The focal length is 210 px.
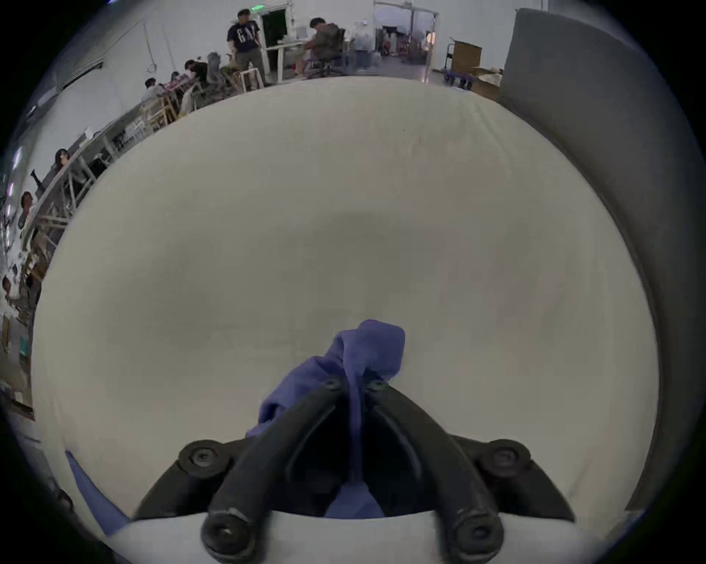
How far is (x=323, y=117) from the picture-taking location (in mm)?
285

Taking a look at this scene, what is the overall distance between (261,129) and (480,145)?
38.9 centimetres

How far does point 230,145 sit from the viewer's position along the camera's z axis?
0.942 ft

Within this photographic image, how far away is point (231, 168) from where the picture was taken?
28.7cm

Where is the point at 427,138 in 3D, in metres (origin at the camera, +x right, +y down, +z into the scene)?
(0.120, -0.232, 0.272)

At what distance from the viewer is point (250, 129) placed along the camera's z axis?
0.288 m

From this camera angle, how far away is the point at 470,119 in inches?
11.37

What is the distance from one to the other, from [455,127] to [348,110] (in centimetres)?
19.1

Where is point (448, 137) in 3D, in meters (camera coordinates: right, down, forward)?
(0.159, -0.241, 0.271)

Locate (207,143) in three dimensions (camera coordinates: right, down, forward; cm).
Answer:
(-28.8, -27.5, 28.7)

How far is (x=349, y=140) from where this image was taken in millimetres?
279

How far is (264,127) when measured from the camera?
0.287m

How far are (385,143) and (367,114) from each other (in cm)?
7.7

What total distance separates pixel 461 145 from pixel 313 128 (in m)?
0.250

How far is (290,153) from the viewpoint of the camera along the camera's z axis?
0.287 m

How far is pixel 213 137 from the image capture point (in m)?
0.290
